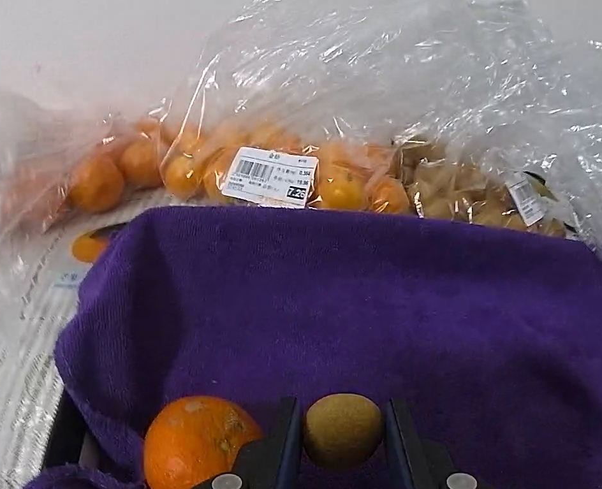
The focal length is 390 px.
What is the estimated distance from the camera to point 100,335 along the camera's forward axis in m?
0.130

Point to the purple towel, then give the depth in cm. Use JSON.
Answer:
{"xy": [412, 313], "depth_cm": 18.9}

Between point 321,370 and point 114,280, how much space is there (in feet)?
0.312

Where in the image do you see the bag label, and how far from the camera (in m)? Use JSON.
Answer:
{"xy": [269, 176], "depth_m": 0.250}

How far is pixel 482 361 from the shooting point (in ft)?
0.546

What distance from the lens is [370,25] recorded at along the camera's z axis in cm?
25.7

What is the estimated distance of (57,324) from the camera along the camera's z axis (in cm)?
17.6

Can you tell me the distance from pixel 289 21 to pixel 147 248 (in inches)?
7.47

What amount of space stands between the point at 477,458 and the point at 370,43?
0.275 m

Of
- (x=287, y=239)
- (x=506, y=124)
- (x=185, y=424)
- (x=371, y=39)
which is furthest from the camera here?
(x=371, y=39)

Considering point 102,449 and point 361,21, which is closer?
point 102,449

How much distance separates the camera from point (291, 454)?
0.090 m

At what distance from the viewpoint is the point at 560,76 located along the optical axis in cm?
21.7

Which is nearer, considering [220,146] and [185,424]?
[185,424]

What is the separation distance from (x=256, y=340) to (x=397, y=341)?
0.214 feet

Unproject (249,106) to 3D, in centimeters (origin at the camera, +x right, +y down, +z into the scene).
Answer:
(-3.8, -9.9, 26.7)

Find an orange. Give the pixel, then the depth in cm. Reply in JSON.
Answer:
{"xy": [199, 457], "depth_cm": 9.7}

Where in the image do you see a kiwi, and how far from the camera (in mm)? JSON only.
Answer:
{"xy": [342, 430], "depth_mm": 102}

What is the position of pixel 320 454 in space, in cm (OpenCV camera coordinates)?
(0.5, 6.0, 10.2)

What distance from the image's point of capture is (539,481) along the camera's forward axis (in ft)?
0.378

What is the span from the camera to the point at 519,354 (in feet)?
0.555
